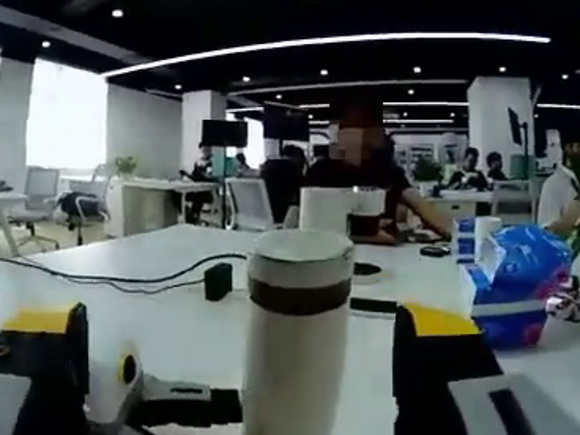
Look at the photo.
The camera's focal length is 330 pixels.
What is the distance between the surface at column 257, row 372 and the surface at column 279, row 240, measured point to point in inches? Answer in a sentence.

The actual distance between the surface at column 257, row 372 and the surface at column 279, row 240 is close to 3.2 inches.

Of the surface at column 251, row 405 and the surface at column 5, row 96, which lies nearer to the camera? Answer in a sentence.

Looking at the surface at column 251, row 405 and the surface at column 5, row 96, the camera sits closer to the surface at column 251, row 405.

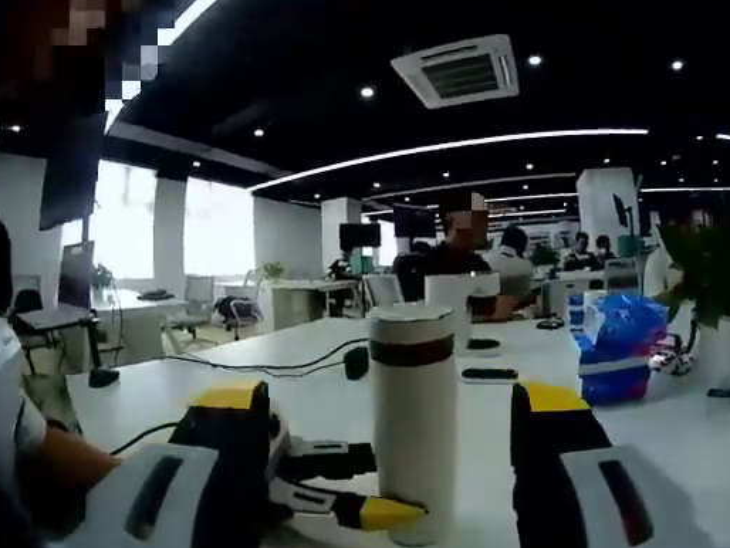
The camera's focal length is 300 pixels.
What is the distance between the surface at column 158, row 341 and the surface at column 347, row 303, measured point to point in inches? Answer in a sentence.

The actual distance between the surface at column 158, row 341 and the surface at column 347, row 303 is close to 116.6 inches.

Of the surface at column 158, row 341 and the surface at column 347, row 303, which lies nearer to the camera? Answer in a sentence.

Looking at the surface at column 158, row 341 and the surface at column 347, row 303, the camera sits closer to the surface at column 158, row 341.

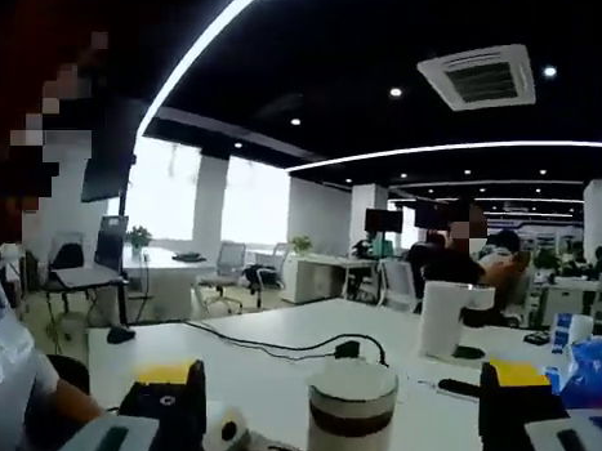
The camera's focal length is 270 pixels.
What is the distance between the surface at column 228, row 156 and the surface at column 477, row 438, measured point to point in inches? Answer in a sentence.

The actual distance between the surface at column 228, row 156 and the surface at column 477, row 438 is close to 232.8 inches.

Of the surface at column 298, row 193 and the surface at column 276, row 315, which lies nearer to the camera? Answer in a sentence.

Looking at the surface at column 298, row 193 and the surface at column 276, row 315, the camera sits closer to the surface at column 276, row 315.

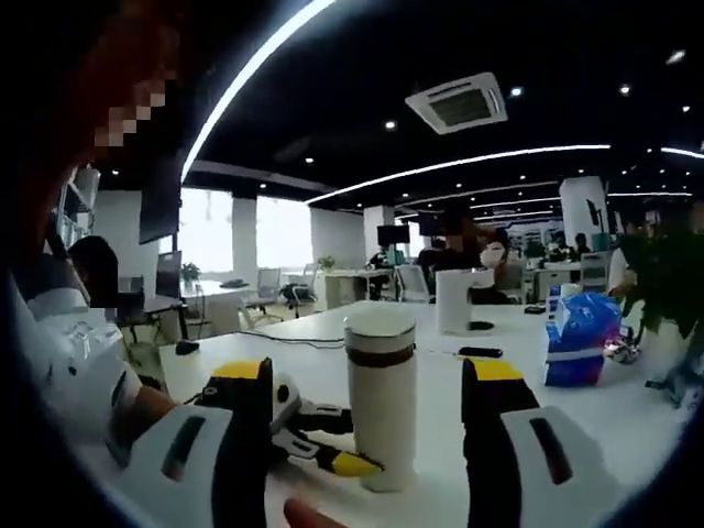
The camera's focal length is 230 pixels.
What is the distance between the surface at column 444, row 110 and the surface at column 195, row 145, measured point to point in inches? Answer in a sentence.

The actual distance between the surface at column 444, row 110 and the surface at column 195, row 145 is close to 127.3 inches.

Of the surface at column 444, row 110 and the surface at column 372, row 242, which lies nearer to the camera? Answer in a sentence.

Looking at the surface at column 444, row 110 and the surface at column 372, row 242, the camera sits closer to the surface at column 444, row 110.

